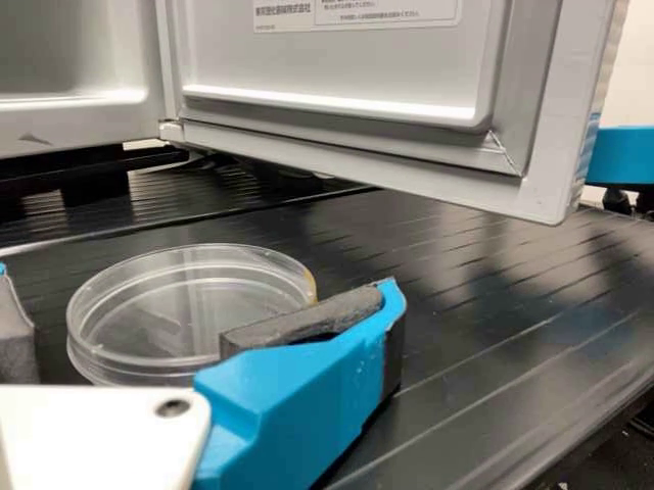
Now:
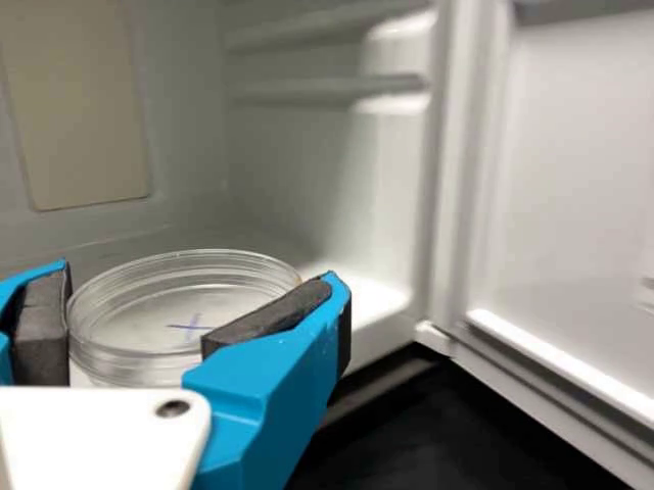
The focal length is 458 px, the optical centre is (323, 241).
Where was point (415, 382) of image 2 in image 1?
[157, 161]
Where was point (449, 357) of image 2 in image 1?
[185, 143]
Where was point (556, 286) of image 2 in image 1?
[223, 38]
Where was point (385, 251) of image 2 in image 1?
[123, 58]
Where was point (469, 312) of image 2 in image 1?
[184, 87]
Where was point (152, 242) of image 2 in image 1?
out of view
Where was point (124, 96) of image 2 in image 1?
out of view
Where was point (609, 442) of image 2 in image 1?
[260, 135]
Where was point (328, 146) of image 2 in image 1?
out of view
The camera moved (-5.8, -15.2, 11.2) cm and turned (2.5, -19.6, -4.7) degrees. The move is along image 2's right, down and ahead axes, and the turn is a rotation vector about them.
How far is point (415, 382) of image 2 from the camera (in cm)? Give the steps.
Match in image 1: (157, 161)
Lens distortion: small
With the camera's turn undone = (157, 161) rotated by (-2.5, 19.6, 4.7) degrees = (327, 179)
Disparity in y = 179 - 382 = -203 px
Pixels from centre = 179 - 241 = -62 px
Depth = (focal length * move down - pixels from centre * move ahead) / disparity = (458 * (-15.2) - (-62) * 11.2) / (-203) = (-6961.6 - (-694.4)) / (-203) = -6267.2 / (-203) = 30.9 cm
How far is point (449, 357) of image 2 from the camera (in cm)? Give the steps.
Match in image 1: (185, 143)
Lens distortion: small
With the camera's turn undone = (185, 143) rotated by (-2.5, 19.6, 4.7) degrees = (353, 163)
Disparity in y = 163 - 357 = -194 px
Pixels from centre = 163 - 241 = -78 px
Depth = (focal length * move down - pixels from centre * move ahead) / disparity = (458 * (-15.2) - (-78) * 11.2) / (-194) = (-6961.6 - (-873.6)) / (-194) = -6088 / (-194) = 31.4 cm
